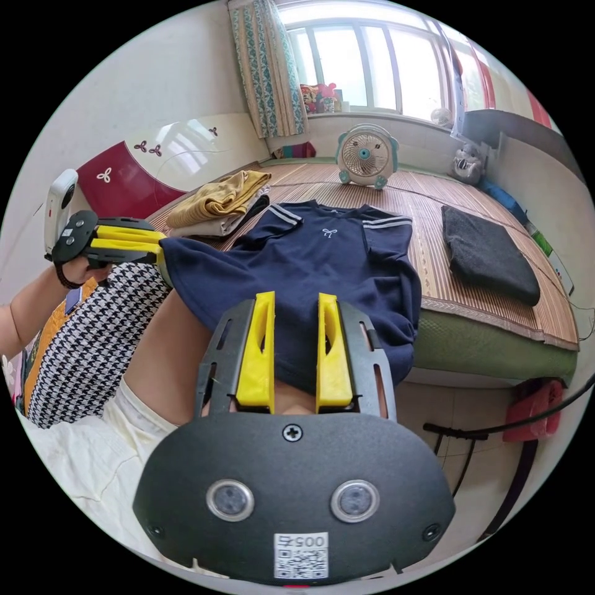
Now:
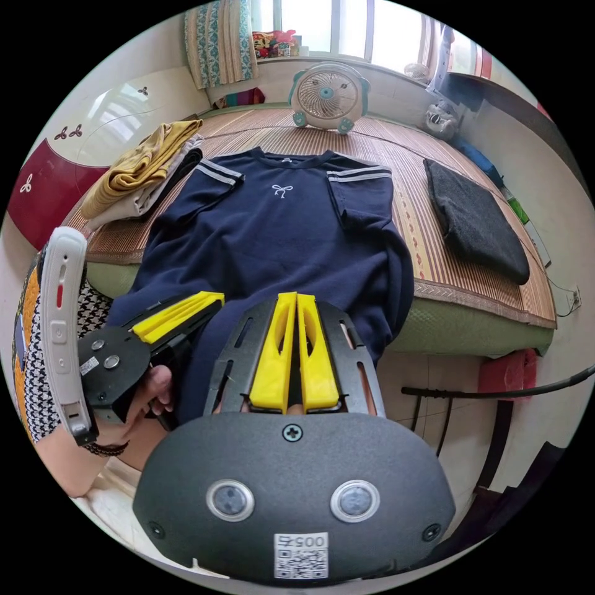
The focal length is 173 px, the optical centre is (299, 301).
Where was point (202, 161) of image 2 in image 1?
[272, 204]
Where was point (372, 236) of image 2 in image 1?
[389, 265]
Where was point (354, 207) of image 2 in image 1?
[379, 246]
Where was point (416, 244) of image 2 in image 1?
[426, 272]
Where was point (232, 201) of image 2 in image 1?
[293, 236]
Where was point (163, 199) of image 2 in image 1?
[241, 227]
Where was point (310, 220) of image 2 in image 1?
[347, 254]
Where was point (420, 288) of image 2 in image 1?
[426, 302]
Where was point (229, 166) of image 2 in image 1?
[292, 211]
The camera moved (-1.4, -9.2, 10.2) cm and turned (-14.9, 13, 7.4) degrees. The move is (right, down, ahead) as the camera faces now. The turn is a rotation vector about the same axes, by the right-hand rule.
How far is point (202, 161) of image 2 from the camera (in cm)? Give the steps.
Same point in image 1: (272, 204)
Lens distortion: too large to triangulate
Estimated depth: about 33.9 cm
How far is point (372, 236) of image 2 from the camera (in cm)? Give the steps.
Same point in image 1: (389, 265)
Lens distortion: too large to triangulate
Estimated depth: about 26.2 cm
